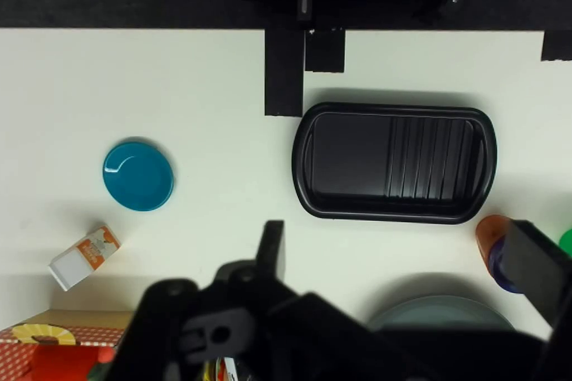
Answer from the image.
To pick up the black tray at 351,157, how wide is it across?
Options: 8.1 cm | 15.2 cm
15.2 cm

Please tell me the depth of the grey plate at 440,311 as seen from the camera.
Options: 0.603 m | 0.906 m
0.603 m

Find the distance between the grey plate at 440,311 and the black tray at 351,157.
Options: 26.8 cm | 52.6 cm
26.8 cm

